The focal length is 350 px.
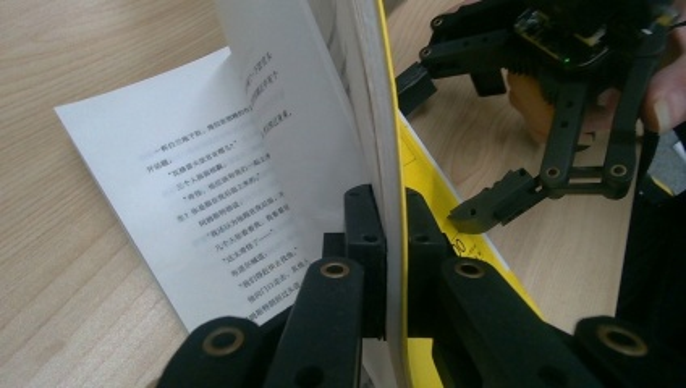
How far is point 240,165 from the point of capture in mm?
189

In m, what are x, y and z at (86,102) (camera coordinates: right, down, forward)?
(-0.130, -0.047, 0.177)

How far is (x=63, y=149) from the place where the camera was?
16.5 centimetres

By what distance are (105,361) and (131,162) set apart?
0.294 feet

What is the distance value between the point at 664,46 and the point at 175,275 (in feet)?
0.78

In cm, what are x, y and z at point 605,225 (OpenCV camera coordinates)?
(19.5, 2.3, 25.9)

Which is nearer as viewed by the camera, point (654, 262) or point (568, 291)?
point (568, 291)

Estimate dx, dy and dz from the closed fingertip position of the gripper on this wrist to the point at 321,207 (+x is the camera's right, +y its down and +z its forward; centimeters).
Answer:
(-2.0, -0.1, 4.8)

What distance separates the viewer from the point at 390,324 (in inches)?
3.24

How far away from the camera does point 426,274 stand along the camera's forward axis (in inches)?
3.11

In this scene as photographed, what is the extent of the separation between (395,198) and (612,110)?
0.17m

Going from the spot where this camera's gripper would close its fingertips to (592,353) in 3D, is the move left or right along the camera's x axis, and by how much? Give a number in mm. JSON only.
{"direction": "right", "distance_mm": 29}

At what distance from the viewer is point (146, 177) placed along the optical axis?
172 millimetres

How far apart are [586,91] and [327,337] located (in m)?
0.18

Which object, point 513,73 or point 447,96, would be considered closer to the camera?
point 513,73

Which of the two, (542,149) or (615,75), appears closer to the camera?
(615,75)

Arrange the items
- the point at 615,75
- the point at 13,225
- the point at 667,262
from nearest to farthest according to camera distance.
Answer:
1. the point at 13,225
2. the point at 615,75
3. the point at 667,262

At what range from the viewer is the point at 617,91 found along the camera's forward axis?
177 mm

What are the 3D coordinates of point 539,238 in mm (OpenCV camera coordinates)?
(131, 30, 234)

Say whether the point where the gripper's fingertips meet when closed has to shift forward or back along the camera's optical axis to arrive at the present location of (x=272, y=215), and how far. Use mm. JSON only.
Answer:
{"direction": "forward", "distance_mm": 70}

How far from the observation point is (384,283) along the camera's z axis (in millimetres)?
81

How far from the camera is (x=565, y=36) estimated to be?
0.562 feet

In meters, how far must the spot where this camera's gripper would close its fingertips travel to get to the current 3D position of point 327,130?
0.04

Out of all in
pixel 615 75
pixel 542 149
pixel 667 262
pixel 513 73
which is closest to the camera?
pixel 615 75

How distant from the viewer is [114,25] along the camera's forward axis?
200mm

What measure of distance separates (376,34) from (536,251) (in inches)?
8.03

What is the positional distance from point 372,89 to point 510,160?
0.21 metres
